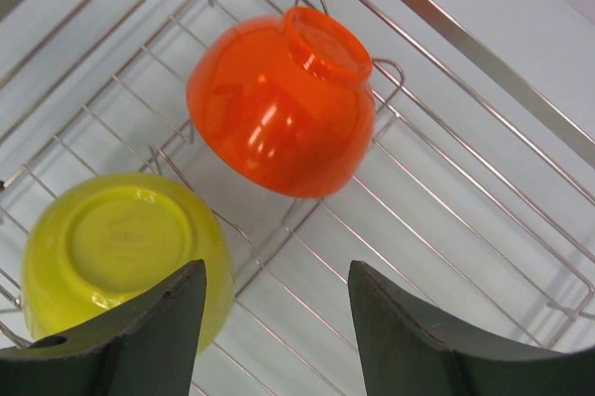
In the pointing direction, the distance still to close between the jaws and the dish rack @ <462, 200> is 12.7 cm.
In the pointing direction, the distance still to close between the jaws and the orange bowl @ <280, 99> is 8.2 cm.
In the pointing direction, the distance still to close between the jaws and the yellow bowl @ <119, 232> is 3.3 cm.
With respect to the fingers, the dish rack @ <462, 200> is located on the right.
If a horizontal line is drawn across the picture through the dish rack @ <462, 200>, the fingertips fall below it.
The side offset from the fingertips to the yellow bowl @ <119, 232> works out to 7.4 cm left.
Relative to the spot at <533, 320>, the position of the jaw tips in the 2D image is higher.
